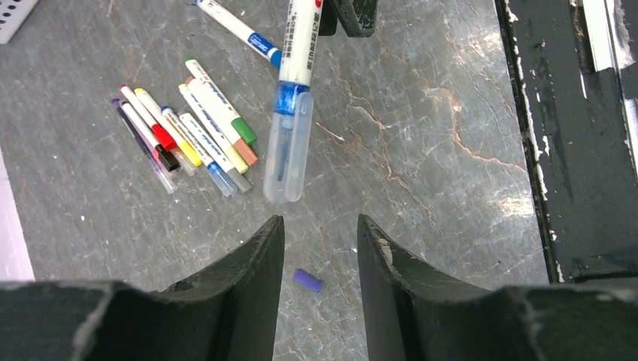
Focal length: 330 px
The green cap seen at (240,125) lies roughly 223 mm from the fingertips.
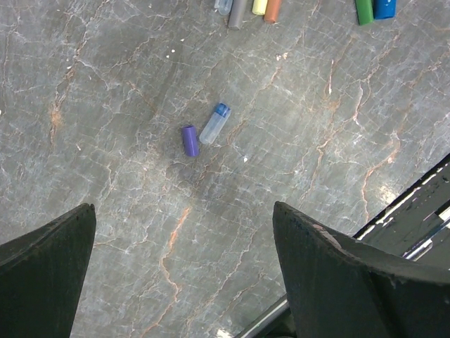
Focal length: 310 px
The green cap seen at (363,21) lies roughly 277 mm from the fingertips.
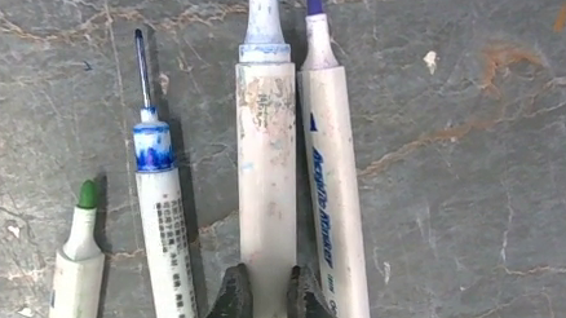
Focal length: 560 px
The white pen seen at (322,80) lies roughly 53 mm from the fingertips.
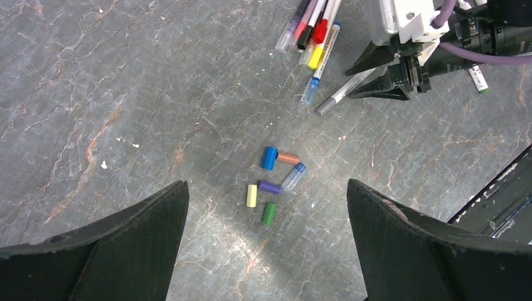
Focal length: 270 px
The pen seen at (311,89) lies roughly 274 mm from the fingertips.
